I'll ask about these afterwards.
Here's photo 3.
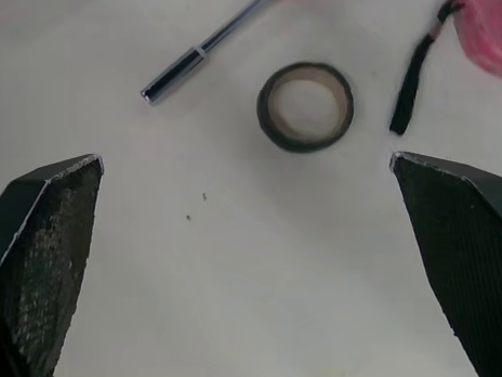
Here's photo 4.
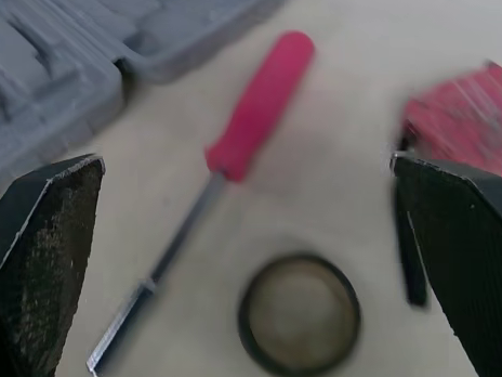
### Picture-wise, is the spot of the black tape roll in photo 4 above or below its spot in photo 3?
below

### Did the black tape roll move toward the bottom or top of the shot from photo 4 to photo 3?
top

